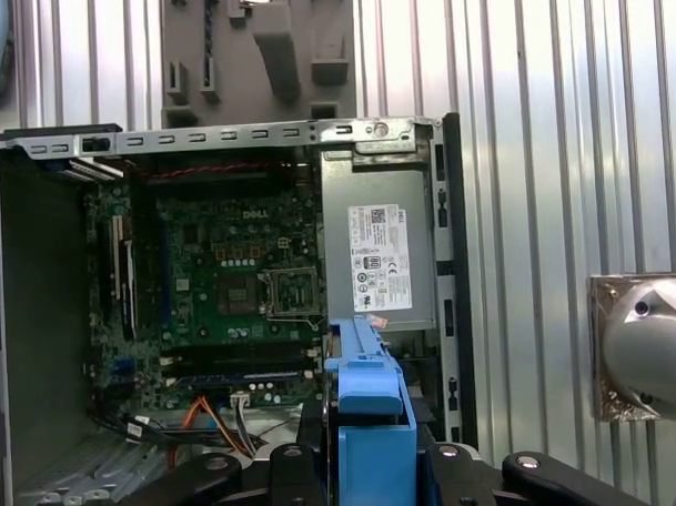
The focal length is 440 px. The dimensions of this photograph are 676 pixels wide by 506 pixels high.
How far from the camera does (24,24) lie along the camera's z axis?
48.3 cm

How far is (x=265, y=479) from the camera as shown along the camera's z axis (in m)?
0.11

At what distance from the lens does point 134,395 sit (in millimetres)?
454

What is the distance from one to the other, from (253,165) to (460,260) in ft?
0.54

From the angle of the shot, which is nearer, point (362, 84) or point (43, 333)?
point (43, 333)

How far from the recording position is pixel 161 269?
44.7cm

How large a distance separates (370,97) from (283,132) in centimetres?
21.3

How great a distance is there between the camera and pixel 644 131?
49.7 cm

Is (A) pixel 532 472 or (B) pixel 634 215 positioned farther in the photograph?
(B) pixel 634 215

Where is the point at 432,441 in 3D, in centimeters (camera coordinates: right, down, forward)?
(2.7, 5.4, 12.6)

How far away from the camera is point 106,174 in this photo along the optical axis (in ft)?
1.41

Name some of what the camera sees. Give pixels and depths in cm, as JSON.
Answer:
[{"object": "motherboard", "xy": [238, 282], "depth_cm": 46.1}]

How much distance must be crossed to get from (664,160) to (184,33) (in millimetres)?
555

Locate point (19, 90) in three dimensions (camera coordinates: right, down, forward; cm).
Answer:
(-35.5, -18.1, 48.2)

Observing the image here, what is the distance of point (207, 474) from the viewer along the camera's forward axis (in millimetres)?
102

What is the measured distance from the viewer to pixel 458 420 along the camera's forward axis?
0.31 metres

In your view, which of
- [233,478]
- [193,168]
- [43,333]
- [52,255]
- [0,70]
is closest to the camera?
[233,478]

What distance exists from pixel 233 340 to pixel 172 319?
6.8cm
